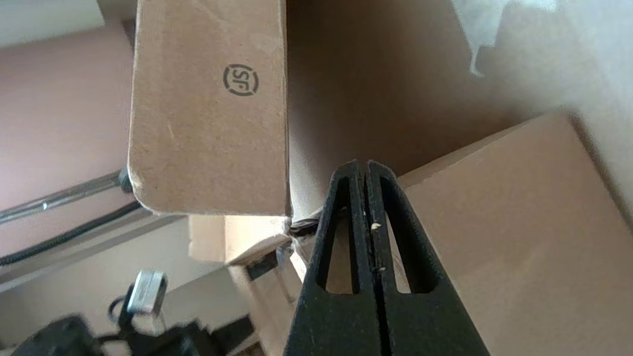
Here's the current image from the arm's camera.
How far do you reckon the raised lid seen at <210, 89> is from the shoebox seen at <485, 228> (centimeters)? ~11.0 centimeters
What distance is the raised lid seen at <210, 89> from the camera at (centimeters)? ~12.7 centimeters
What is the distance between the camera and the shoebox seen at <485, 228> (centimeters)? ~14.3 centimeters
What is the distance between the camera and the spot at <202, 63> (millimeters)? ~129 millimeters
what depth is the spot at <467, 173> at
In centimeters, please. ~14.6 centimeters
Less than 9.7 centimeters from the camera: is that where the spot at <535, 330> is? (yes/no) no
